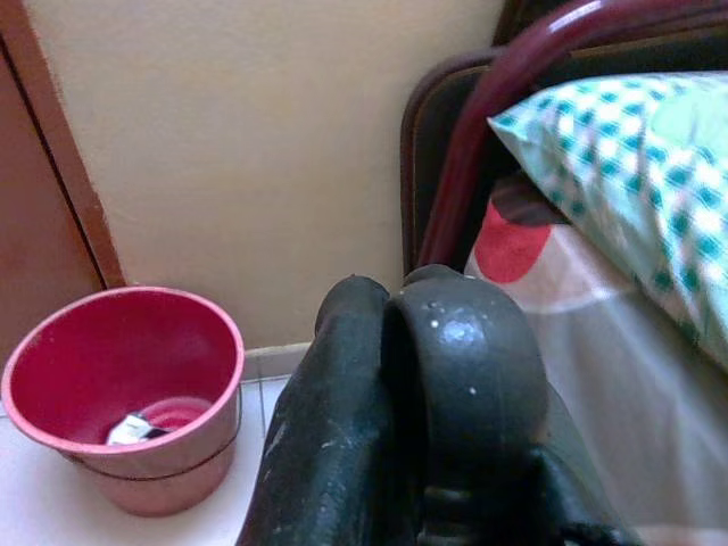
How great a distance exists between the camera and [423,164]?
610 millimetres

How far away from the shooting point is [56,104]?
1.692ft

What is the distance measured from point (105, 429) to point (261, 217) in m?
0.429

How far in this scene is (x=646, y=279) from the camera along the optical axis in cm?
35.7

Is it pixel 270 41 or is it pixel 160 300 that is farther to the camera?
pixel 160 300

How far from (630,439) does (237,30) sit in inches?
21.40

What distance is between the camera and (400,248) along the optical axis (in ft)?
2.581

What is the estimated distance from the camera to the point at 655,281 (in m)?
0.347

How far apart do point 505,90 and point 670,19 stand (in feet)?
0.608

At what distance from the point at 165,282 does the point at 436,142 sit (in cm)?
47.2

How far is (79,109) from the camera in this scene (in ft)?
1.729

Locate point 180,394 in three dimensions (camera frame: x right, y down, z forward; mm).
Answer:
(-329, 228, 817)

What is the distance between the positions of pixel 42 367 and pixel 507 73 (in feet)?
2.289

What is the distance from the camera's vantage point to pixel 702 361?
0.331 meters

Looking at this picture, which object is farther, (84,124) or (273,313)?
(273,313)

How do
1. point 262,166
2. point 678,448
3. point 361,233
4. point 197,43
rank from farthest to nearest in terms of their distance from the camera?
point 361,233 → point 262,166 → point 197,43 → point 678,448

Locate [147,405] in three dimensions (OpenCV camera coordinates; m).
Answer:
(-0.383, 0.245, 0.805)

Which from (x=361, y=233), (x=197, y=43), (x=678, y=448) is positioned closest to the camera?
(x=678, y=448)

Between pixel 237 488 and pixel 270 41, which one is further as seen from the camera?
pixel 237 488

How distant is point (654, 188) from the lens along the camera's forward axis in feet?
1.140

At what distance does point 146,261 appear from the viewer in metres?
0.699

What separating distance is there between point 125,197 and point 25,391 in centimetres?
27.9

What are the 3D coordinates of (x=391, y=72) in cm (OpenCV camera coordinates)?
(3.1, -23.7, 57.0)
